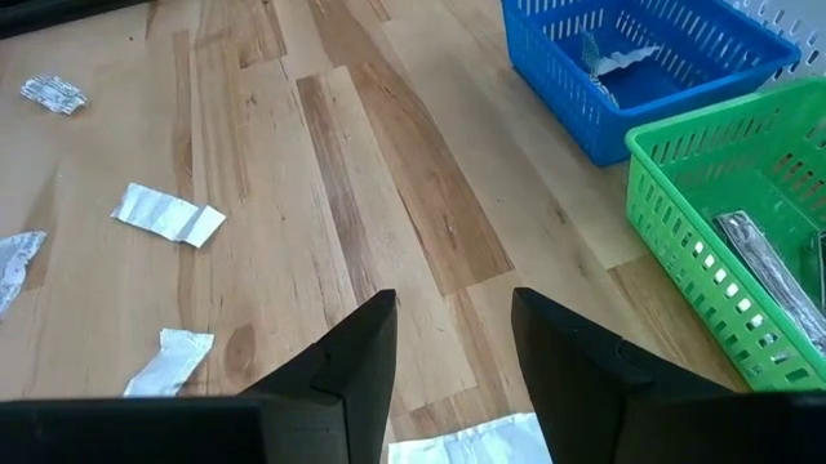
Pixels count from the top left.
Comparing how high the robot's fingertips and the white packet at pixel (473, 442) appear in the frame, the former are higher.
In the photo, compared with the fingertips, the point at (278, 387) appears lower.
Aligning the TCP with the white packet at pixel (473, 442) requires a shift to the right.
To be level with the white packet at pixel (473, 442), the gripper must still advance 1.7 in.
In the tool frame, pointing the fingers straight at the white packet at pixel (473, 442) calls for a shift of 0.5 in to the right and 3.8 in down.
